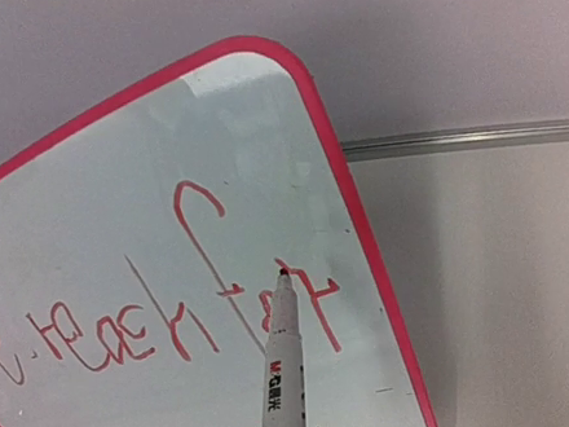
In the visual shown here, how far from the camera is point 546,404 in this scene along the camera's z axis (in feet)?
0.847

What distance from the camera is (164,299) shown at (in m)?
0.203

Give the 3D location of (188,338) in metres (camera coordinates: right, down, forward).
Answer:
(-0.048, 0.062, 0.212)

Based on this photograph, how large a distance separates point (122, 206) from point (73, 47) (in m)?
0.408

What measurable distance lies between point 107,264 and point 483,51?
37.0 cm

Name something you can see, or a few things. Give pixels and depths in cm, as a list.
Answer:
- white marker [281,366]: 10.7 cm

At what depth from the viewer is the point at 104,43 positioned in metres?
0.470

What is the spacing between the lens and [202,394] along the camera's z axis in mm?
229

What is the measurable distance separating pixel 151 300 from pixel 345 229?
0.327 ft

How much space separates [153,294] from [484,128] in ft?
1.238

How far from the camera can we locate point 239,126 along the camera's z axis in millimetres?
159

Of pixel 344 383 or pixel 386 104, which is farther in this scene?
pixel 386 104

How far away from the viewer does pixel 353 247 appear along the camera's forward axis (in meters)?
0.175

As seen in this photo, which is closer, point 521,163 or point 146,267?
point 146,267

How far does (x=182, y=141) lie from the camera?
0.165 m

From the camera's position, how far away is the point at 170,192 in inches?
6.94

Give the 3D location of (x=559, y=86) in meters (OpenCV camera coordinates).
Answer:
(0.275, -0.129, 0.377)

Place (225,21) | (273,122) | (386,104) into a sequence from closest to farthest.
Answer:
(273,122) → (225,21) → (386,104)
